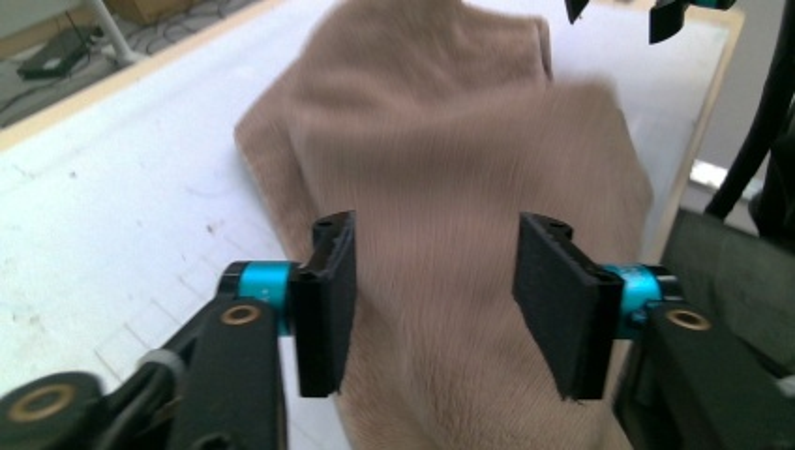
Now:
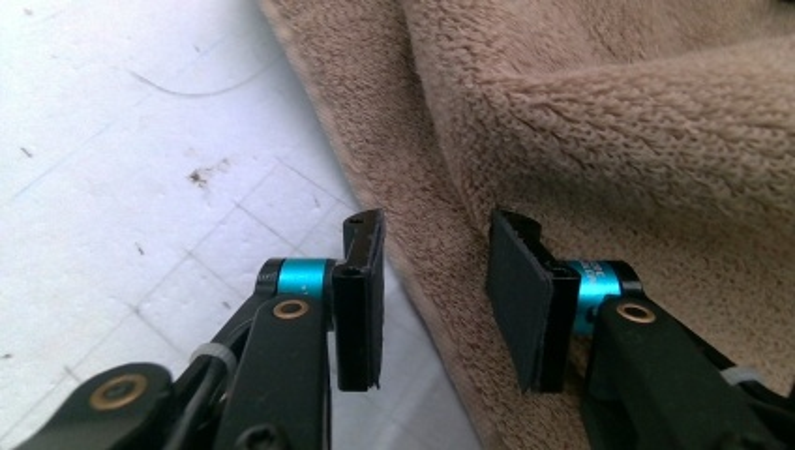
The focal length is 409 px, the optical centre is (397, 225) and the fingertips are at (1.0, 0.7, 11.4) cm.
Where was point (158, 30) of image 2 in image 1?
[199, 167]
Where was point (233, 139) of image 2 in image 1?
[227, 213]
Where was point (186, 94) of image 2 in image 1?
[209, 195]
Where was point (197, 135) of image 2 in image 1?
[212, 212]
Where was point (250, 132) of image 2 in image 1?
[235, 209]
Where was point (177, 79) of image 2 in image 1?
[205, 188]
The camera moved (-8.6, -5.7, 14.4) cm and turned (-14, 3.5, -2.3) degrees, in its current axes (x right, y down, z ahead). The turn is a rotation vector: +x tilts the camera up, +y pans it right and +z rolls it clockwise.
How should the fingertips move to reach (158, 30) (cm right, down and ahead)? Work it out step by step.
Same point in image 1: (199, 167)
Lens distortion: small
Without the rotation = (199, 167) rotated by (14, -3.5, 2.3) degrees = (156, 46)
Shift in y = 46 − 30 = 16 px
Pixels from centre = 46 − 225 = -179 px
Depth = (focal length × move down − pixels from centre × move ahead) / shift = (409 × (-5.7) − (-179) × 14.4) / 16 = (-2331.3 − (-2577.6)) / 16 = 246.3 / 16 = 15.4 cm
Right of the camera ≈ -9.2 cm
Down from the camera ≈ -7.4 cm
From the fingertips = (right, down, depth) − fingertips = (-9.2, -7.4, 15.4) − (1.0, 0.7, 11.4) = (-10.2, -8.1, 4.0) cm
Would the fingertips close on that exact spot? no
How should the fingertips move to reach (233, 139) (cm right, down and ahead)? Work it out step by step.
Same point in image 1: (227, 213)
Lens distortion: small
Without the rotation = (227, 213) rotated by (14, -3.5, 2.3) degrees = (192, 100)
Shift in x = 192 − 233 = -41 px
Pixels from centre = 192 − 397 = -205 px
Depth = (focal length × move right − pixels from centre × move ahead) / shift = (409 × (-8.6) − (-205) × 14.4) / (-41) = (-3517.4 − (-2952)) / (-41) = -565.4 / (-41) = 13.8 cm
Right of the camera = (x − centre x) × depth / focal length = (233 − 397) × 13.8 / 409 = -5.5 cm
Down from the camera = (y − centre y) × depth / focal length = (139 − 225) × 13.8 / 409 = -2.9 cm
From the fingertips = (right, down, depth) − fingertips = (-5.5, -2.9, 13.8) − (1.0, 0.7, 11.4) = (-6.5, -3.6, 2.4) cm
Would the fingertips close on that exact spot? no
